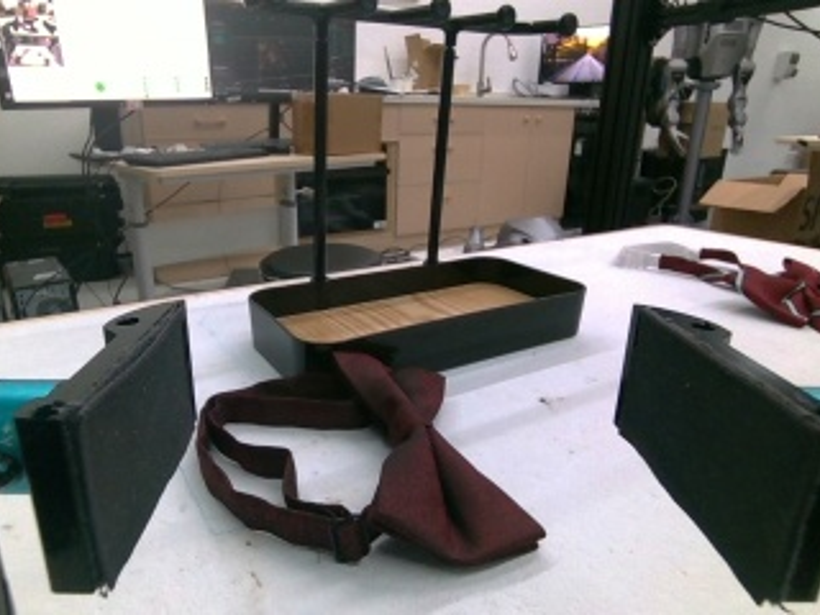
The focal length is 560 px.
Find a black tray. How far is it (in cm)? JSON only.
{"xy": [447, 339], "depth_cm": 30.0}
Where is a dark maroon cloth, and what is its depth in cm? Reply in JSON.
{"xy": [439, 506], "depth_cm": 18.2}
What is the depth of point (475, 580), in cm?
17.1
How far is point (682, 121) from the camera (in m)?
3.310
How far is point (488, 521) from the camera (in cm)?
17.9
